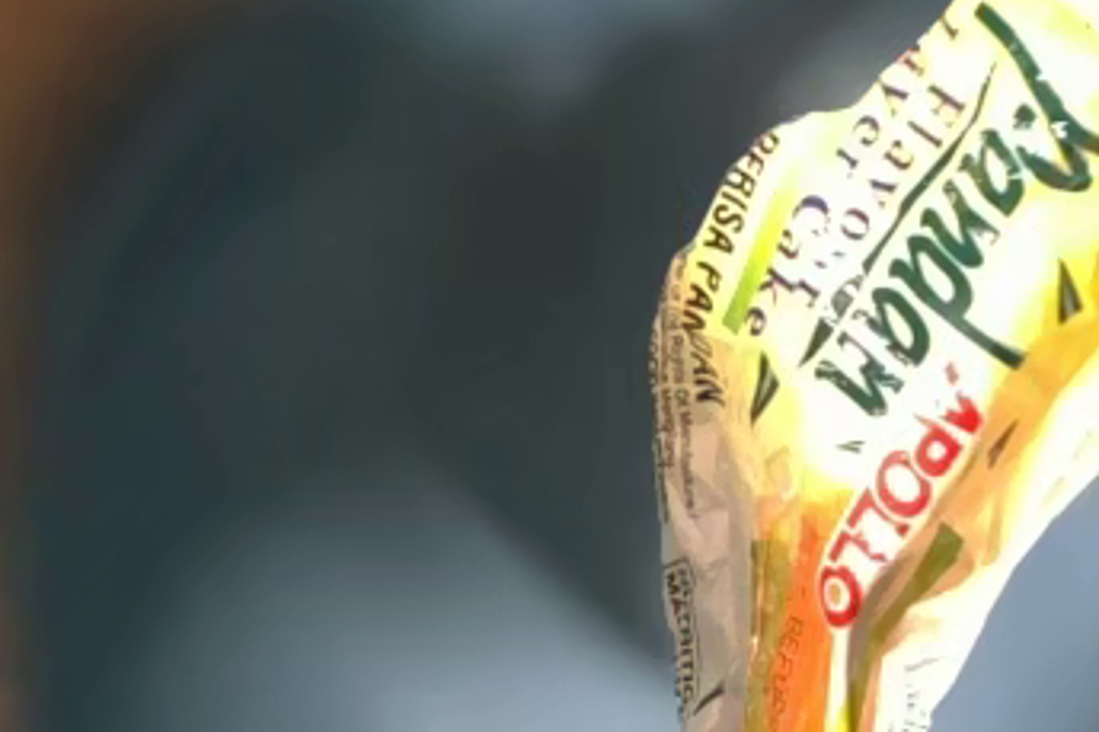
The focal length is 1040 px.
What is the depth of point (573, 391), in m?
0.174
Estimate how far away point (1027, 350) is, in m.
0.105
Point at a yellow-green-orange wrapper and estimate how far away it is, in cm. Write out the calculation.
Pixel: (1014, 391)
Edge pixels: (690, 247), (1070, 499)
Size in the image = √((1070 − 690)² + (499 − 247)²) = 456 px
Real size ≈ 4.8 cm
Distance = focal length × real size ÷ size in the image = 1040 × 4.8 ÷ 456 = 10.9 cm
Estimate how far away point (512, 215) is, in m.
0.174
